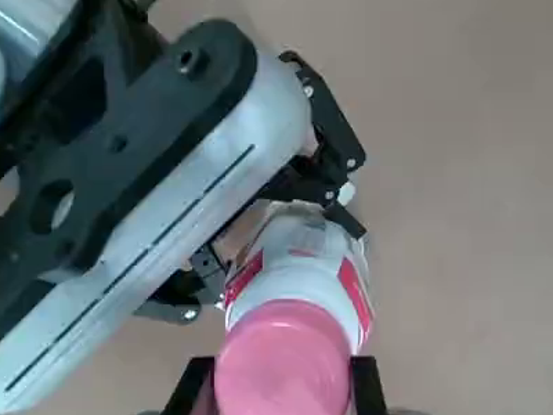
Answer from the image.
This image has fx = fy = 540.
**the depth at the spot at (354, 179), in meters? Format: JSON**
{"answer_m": 0.341}

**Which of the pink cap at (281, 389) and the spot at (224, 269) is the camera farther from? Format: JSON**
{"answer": "spot at (224, 269)"}

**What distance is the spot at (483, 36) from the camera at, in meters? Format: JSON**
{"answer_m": 0.322}

